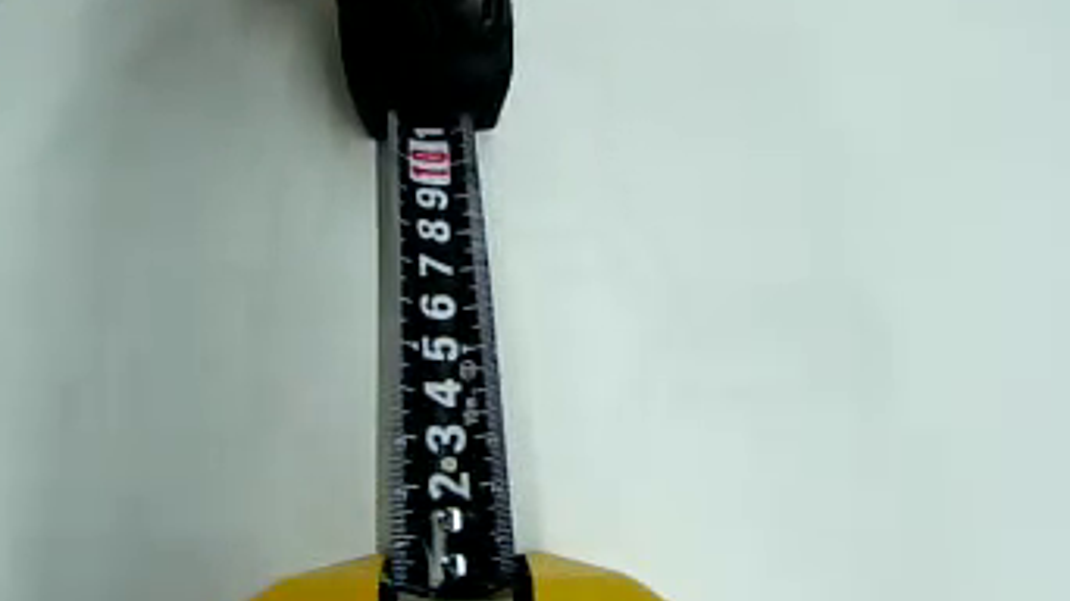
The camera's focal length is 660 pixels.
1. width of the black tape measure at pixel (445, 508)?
My estimate is 23 mm.
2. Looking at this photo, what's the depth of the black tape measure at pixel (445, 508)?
It's 121 mm away.
